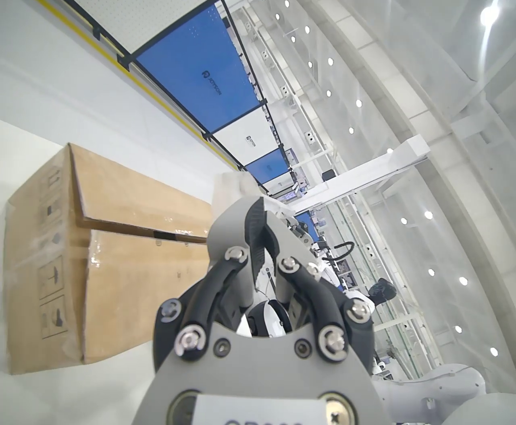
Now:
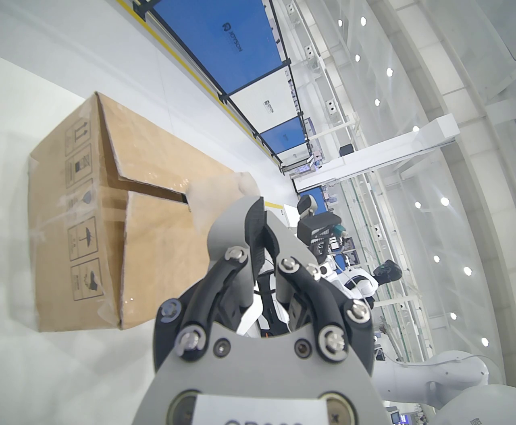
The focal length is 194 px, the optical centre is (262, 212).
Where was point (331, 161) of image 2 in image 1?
[315, 187]
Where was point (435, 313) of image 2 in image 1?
[440, 329]
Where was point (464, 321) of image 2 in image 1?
[469, 333]
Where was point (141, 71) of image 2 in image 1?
[127, 117]
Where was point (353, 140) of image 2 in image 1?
[333, 166]
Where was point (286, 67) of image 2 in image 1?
[263, 106]
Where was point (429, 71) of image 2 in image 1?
[395, 98]
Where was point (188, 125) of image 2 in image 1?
[173, 163]
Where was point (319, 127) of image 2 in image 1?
[301, 156]
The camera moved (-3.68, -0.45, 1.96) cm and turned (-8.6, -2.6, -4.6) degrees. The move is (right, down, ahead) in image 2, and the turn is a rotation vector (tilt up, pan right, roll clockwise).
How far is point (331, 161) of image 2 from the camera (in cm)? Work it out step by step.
Match in image 1: (315, 187)
Lens distortion: small
Corrected for the turn = (315, 187) rotated by (8.6, 2.6, 4.6) degrees = (329, 161)
Parallax in x = 329 − 331 = -2 px, too small to triangulate
Depth by eye ≈ 616.5 cm
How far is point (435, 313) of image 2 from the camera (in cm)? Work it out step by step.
Match in image 1: (440, 329)
Lens distortion: too large to triangulate
Depth by eye ≈ 537.9 cm
